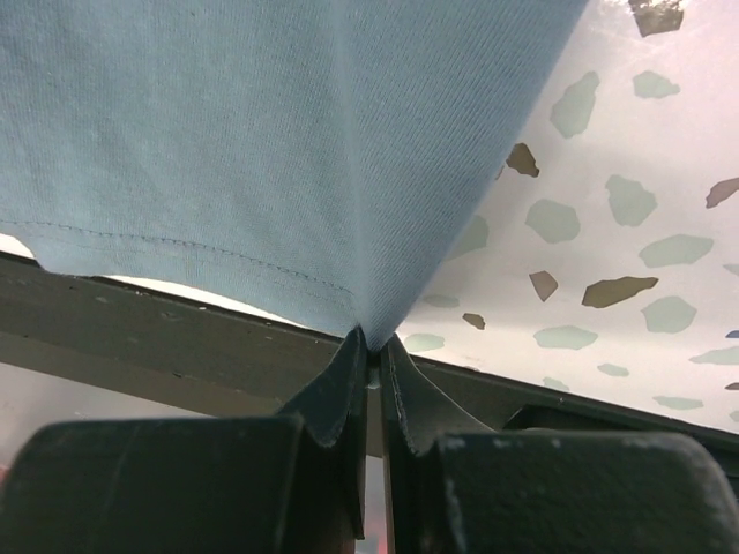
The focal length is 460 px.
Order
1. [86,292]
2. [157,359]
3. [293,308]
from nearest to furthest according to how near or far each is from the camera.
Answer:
[293,308], [86,292], [157,359]

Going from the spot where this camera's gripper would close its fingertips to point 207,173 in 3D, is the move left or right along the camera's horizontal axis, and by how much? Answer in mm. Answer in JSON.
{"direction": "left", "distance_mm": 44}

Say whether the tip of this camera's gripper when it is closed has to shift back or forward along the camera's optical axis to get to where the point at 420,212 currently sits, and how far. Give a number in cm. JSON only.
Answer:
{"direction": "back", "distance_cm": 4.2}

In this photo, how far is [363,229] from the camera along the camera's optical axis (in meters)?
0.12

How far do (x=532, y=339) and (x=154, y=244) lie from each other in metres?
0.13

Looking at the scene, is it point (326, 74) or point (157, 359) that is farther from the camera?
point (157, 359)

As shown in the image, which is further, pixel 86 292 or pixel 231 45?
pixel 86 292

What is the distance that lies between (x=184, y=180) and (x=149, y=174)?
1.0cm

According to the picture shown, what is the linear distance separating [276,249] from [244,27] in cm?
6.2

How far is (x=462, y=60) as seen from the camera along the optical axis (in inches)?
3.28

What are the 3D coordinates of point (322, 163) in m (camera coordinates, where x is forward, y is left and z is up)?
(0.110, 0.014, 0.029)

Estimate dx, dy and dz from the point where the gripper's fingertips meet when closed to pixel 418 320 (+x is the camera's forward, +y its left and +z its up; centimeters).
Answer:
(1.1, -1.5, 0.5)

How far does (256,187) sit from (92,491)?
0.10 metres

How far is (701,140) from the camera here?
9.1cm

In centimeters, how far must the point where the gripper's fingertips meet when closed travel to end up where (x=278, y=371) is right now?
7.4

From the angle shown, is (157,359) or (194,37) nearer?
(194,37)

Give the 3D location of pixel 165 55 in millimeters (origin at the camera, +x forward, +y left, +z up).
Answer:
(97, 46, 49)

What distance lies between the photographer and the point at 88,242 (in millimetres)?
144

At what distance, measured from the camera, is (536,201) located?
11.1cm

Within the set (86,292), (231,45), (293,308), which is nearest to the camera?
(231,45)

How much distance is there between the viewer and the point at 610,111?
0.295ft

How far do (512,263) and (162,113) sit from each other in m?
0.10

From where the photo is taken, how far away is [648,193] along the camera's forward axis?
103mm

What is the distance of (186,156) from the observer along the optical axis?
11.6cm

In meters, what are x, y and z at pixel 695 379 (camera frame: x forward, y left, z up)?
(0.157, -0.111, -0.033)

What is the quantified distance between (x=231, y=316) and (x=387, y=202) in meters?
0.10

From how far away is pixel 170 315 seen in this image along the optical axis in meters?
0.19
